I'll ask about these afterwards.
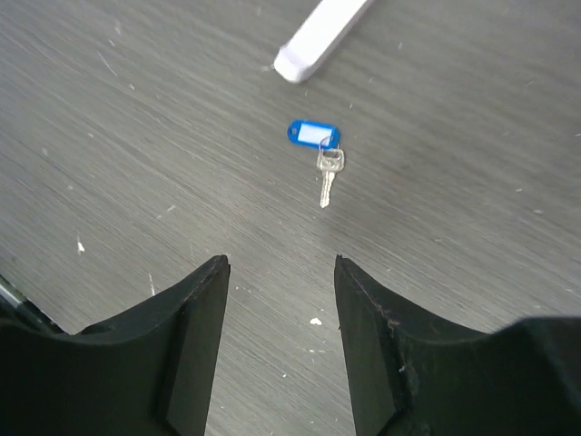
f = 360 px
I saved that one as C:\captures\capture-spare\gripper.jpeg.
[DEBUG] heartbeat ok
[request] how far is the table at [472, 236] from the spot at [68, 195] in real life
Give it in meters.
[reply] 0.422
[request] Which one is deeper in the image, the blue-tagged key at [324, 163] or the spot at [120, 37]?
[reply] spot at [120, 37]
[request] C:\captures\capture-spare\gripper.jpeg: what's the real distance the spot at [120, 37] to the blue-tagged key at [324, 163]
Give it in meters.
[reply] 0.264
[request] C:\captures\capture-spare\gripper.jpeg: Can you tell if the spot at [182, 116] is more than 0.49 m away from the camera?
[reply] No
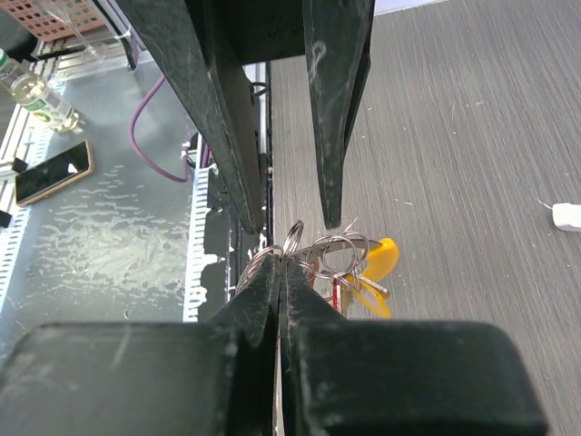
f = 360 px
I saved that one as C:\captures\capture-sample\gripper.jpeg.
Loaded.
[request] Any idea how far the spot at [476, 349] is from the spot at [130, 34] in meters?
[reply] 0.886
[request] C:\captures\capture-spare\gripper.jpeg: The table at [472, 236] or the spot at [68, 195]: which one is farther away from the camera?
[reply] spot at [68, 195]
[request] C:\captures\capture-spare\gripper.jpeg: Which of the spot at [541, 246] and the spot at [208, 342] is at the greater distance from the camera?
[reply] spot at [541, 246]
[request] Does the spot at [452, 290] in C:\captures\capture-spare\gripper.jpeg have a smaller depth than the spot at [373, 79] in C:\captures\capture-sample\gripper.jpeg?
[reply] Yes
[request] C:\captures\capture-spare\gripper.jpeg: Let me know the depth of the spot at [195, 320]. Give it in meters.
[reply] 0.096
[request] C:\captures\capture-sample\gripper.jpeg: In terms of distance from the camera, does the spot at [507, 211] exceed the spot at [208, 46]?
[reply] Yes
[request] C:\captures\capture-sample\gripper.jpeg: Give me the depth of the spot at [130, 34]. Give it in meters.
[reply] 0.742
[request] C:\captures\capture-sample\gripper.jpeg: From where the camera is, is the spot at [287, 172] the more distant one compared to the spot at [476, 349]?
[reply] Yes
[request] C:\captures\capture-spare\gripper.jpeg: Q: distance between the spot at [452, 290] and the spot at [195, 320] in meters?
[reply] 0.260
